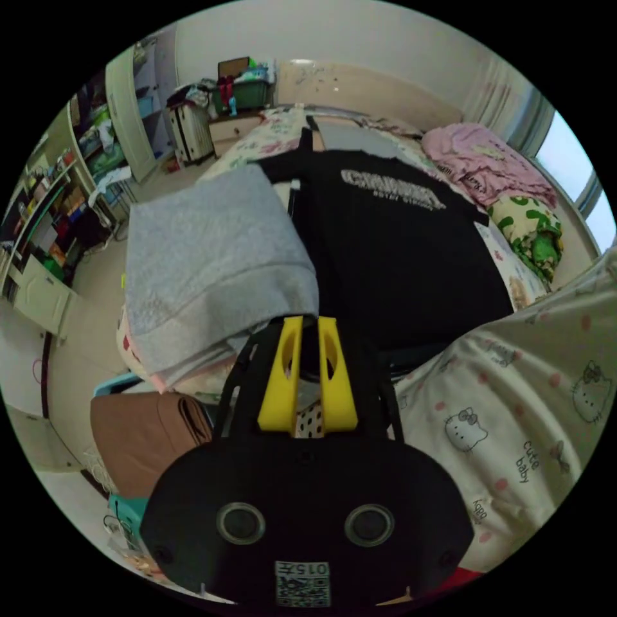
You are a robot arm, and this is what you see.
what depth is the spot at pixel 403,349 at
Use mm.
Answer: ~288 mm
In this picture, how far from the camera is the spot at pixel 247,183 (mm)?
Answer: ~314 mm
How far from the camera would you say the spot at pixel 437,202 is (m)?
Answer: ~0.487 m
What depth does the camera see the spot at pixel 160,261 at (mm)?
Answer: ~239 mm
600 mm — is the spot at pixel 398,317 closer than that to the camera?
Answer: yes
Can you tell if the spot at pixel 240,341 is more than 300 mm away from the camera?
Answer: no
